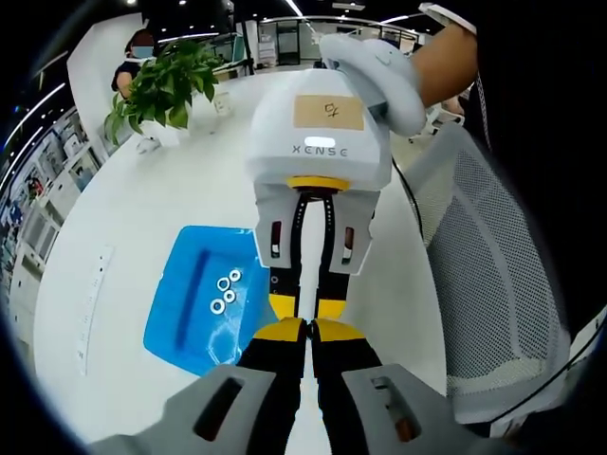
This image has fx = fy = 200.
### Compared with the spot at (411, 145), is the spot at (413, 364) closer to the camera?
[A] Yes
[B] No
A

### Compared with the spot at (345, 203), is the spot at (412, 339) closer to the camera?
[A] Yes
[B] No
B

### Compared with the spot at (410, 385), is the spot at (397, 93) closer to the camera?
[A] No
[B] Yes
A

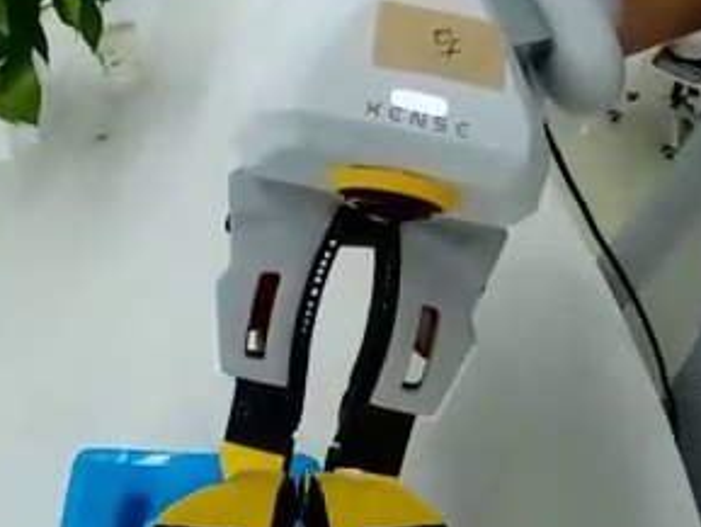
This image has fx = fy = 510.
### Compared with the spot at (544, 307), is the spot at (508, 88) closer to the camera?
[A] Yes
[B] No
A

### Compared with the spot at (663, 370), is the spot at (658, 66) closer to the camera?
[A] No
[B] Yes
A

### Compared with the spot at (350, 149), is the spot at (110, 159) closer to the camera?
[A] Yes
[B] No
B

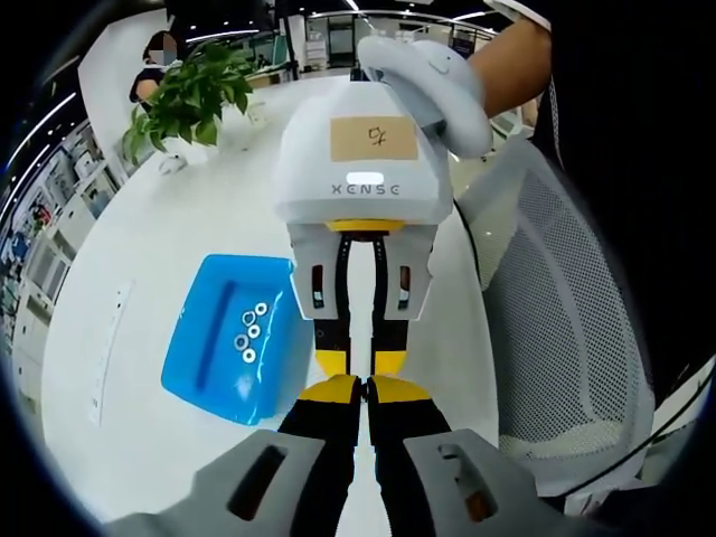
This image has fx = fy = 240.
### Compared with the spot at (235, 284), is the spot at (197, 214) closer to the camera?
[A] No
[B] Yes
A

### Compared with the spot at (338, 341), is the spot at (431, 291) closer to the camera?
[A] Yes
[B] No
B

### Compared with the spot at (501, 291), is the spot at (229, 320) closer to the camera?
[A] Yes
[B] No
A

